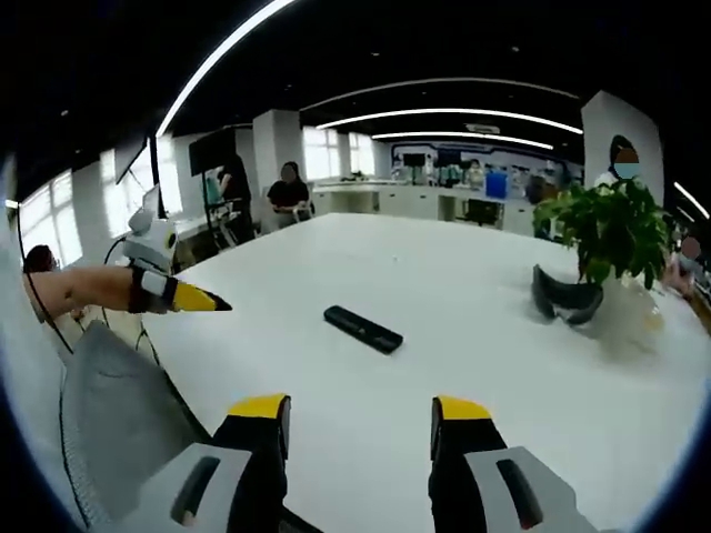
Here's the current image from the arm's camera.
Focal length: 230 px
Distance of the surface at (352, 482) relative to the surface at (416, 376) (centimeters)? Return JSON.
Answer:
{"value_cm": 15.8}
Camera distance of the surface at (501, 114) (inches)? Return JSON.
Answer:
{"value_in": 114.7}
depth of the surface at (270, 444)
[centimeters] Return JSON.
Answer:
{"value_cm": 6.2}
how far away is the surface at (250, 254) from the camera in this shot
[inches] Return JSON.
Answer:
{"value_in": 30.5}
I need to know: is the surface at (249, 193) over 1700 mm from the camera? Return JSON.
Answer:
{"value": true}
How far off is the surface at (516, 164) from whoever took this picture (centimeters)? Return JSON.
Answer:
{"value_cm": 405.3}
